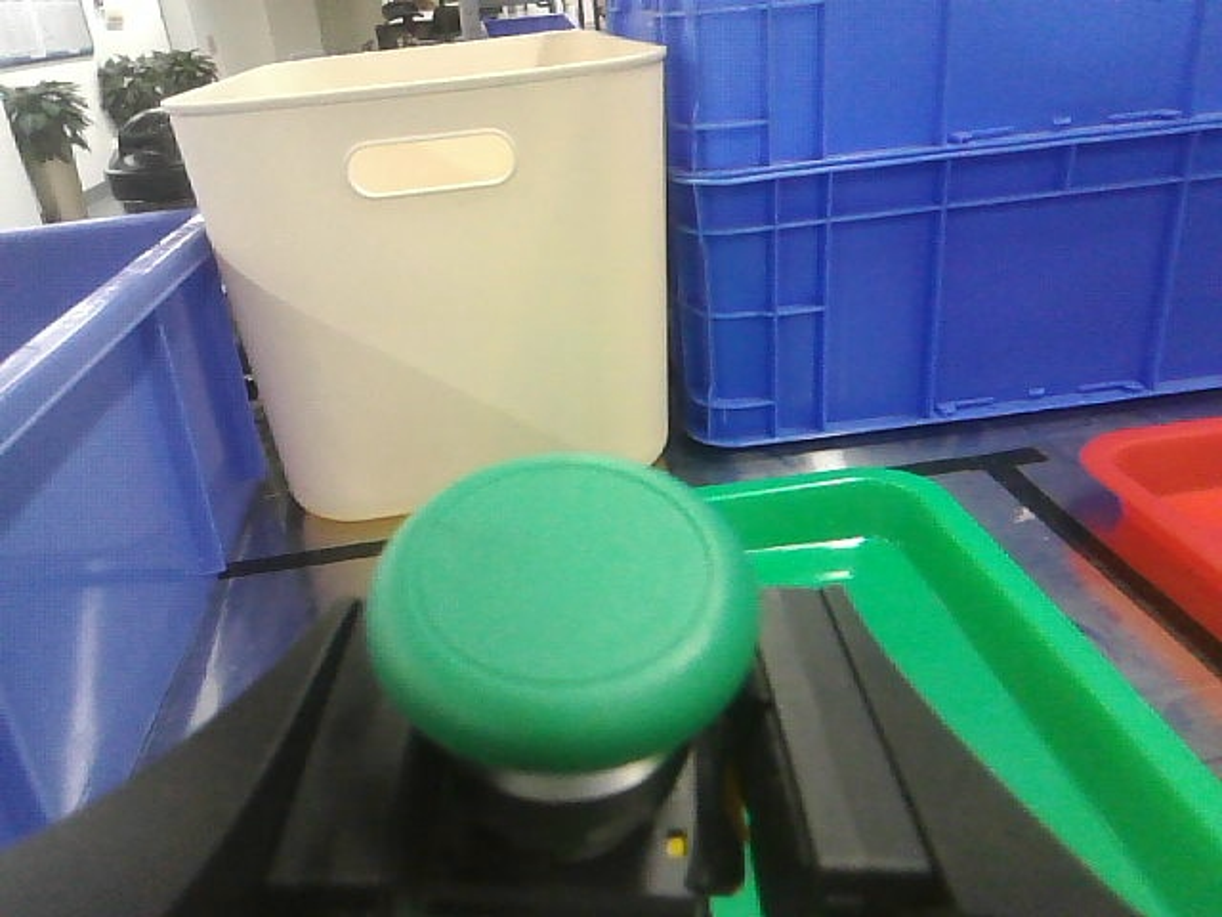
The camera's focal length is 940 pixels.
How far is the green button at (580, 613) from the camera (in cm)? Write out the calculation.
Real size ≈ 3.5 cm
Opposite edges: (369, 613), (757, 613)
Size in the image = 757 − 369 = 388 px
Depth = focal length × real size ÷ size in the image = 940 × 3.5 ÷ 388 = 8.5 cm
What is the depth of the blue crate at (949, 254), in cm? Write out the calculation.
Real size ≈ 15.8 cm
Opposite edges: (940, 154), (965, 416)
Size in the image = √((965 − 940)² + (416 − 154)²) = 263 px
Depth = focal length × real size ÷ size in the image = 940 × 15.8 ÷ 263 = 56.5 cm
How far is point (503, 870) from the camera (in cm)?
9.1
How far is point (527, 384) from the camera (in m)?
0.496
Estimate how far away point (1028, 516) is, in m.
0.474
